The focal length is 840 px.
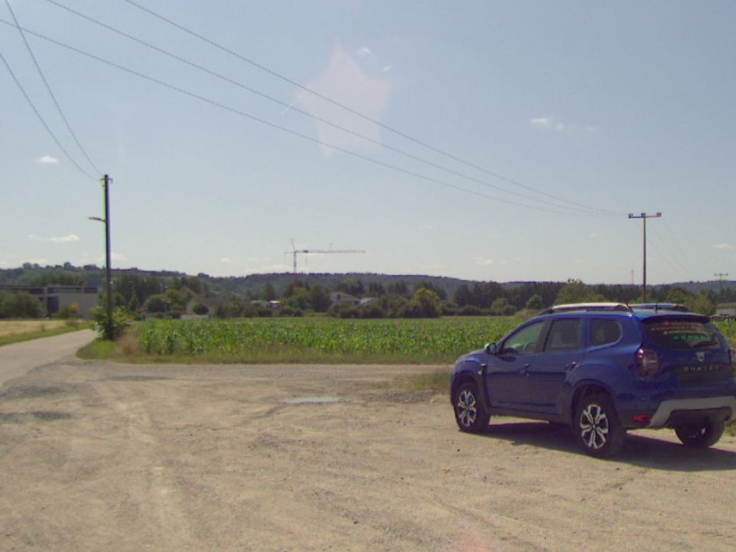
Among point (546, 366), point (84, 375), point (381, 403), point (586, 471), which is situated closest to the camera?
point (586, 471)

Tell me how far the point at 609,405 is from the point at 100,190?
39678 mm

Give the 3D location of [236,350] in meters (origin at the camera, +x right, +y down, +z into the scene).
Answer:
(-3.93, 2.19, 26.06)

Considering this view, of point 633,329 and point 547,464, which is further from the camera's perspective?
point 633,329

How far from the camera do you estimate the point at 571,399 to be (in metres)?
9.69

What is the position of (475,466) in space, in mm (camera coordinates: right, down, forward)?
(1070, 1815, 8237)

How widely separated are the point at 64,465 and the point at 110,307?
38.0 metres

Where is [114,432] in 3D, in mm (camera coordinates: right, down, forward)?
(-3221, 1934, 11058)

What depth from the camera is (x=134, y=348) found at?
93.1ft

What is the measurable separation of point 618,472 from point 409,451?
8.25ft

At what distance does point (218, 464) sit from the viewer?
8.53m

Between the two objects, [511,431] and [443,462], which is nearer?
[443,462]

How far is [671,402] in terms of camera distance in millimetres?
8637

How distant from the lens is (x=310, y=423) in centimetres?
1178

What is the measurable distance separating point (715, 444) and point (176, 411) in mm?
7893

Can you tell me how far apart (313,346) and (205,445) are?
53.7ft

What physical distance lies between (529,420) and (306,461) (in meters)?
4.54

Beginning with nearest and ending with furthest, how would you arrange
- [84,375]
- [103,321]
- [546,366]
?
[546,366] < [84,375] < [103,321]

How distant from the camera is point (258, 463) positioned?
333 inches

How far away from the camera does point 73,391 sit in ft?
51.8

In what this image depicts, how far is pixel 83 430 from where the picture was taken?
1130cm

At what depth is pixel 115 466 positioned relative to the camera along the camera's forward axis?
8.31 metres

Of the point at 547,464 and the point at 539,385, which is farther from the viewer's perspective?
the point at 539,385
